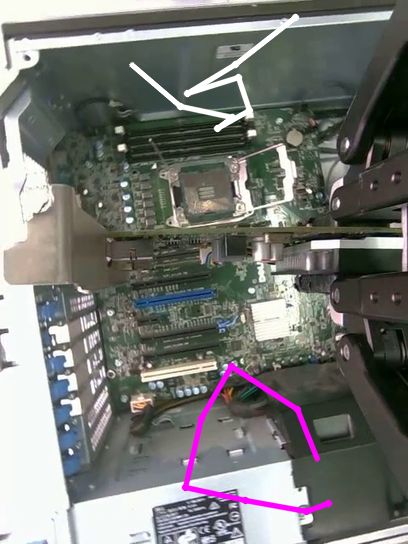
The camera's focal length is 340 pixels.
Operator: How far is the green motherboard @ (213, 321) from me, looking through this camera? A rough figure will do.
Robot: Depth: 0.39 meters.
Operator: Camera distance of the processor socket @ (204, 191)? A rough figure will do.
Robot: Close to 0.39 meters.
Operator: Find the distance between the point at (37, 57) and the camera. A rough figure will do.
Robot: It's about 0.23 meters away.
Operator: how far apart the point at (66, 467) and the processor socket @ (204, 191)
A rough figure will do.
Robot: 0.30 meters or so.
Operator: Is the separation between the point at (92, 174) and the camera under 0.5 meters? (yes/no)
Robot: Yes.
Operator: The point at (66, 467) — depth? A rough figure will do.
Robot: I'd estimate 0.26 meters.
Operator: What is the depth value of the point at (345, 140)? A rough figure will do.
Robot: Close to 0.10 meters.
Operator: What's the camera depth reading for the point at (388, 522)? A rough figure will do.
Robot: Close to 0.26 meters.
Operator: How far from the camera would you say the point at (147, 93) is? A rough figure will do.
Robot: 0.33 meters.
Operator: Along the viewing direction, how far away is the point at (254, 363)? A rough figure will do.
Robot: Roughly 0.39 meters.
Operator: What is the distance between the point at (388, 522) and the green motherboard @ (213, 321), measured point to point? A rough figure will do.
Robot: approx 0.23 meters
